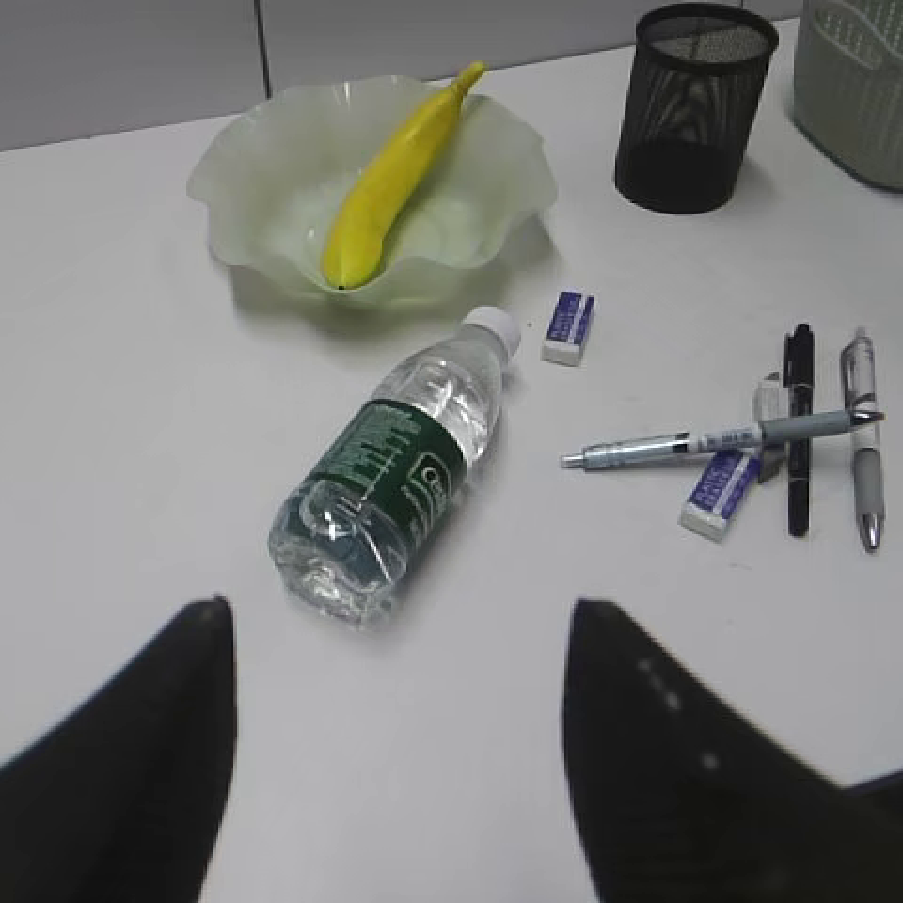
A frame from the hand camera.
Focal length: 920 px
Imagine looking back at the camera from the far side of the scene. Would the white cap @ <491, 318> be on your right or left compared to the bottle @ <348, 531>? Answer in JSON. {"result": "left"}
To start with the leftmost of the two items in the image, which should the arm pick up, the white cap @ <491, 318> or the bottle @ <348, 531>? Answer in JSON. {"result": "the bottle"}
